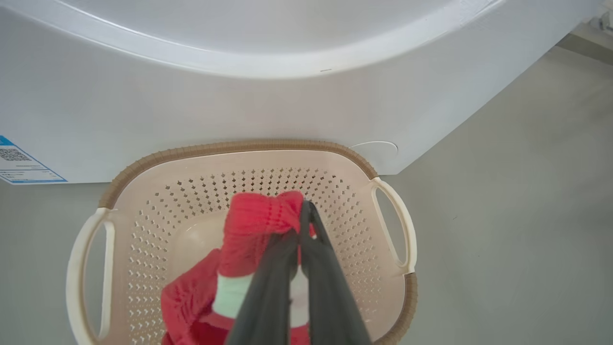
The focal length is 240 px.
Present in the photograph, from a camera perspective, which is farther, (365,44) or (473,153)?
(473,153)

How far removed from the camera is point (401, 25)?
7.23 inches

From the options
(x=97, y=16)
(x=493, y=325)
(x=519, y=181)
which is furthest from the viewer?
(x=519, y=181)

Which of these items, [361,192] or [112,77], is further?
[361,192]

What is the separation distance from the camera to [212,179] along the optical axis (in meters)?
0.287

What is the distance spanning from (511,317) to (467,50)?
43.6 centimetres

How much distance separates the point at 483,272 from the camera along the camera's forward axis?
393 millimetres

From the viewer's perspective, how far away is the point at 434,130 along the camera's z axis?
31.9 centimetres

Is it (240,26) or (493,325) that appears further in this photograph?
(493,325)

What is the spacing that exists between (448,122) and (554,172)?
1.739 ft

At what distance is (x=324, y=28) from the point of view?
0.594 ft

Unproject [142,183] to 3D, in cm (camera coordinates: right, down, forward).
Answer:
(-16.3, 1.7, 23.7)

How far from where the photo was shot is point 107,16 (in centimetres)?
14.2

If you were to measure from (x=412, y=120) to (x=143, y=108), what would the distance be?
284 mm

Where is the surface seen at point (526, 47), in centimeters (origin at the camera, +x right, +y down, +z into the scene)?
(20.7, -11.1, 20.4)

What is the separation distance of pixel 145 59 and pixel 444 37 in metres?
0.227

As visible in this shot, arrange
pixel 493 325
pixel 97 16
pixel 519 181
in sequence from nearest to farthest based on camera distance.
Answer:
1. pixel 97 16
2. pixel 493 325
3. pixel 519 181

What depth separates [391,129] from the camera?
0.977ft

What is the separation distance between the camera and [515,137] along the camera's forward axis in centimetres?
60.4

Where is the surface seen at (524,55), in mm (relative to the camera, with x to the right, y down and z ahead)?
(215, -107, 214)

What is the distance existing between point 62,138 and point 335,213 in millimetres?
308

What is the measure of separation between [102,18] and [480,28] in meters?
0.273

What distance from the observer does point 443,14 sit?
0.173 meters
